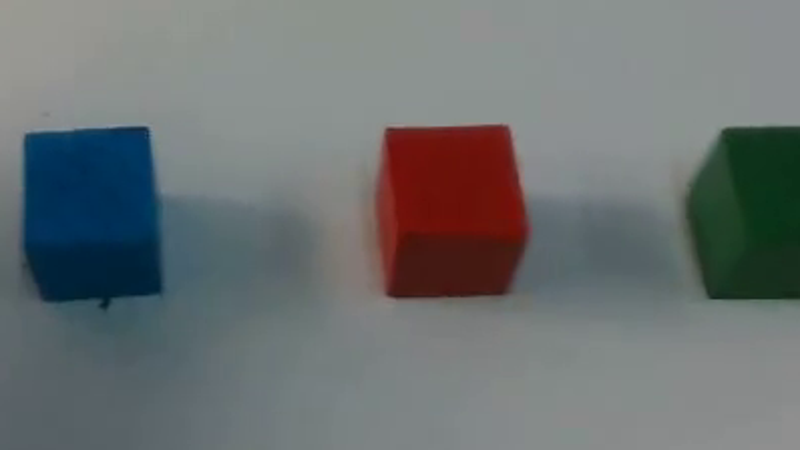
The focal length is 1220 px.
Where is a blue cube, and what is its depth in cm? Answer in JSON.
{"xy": [91, 213], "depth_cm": 45.2}
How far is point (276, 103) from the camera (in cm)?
54.1
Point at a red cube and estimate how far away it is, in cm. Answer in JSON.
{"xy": [455, 209], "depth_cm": 45.0}
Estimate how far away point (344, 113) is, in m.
0.54
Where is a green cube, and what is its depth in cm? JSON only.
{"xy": [778, 209], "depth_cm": 44.6}
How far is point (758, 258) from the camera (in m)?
0.45
